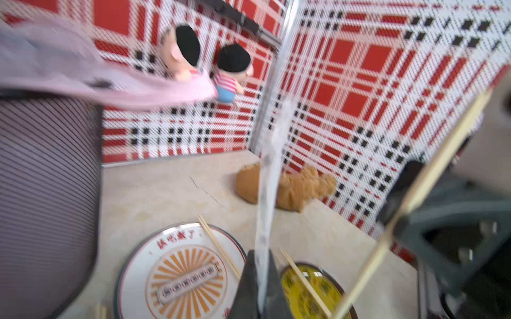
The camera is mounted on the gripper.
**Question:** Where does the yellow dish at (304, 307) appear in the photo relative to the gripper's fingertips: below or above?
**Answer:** below

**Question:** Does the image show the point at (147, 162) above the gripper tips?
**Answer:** yes

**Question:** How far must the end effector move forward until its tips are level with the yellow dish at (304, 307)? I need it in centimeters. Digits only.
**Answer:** 10.9

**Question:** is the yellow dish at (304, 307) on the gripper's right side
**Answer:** yes

